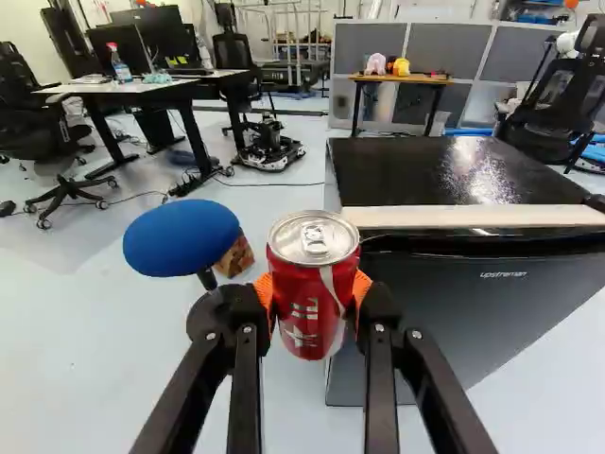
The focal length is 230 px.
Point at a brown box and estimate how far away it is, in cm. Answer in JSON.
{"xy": [236, 258], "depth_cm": 119.2}
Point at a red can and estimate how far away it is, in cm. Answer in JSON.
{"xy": [307, 283], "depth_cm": 12.7}
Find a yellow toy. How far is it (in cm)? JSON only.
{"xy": [402, 67], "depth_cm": 231.8}
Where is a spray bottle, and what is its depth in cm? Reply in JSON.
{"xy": [118, 61], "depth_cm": 144.3}
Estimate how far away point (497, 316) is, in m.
0.42
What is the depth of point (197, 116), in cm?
391.2
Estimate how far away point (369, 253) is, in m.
0.31
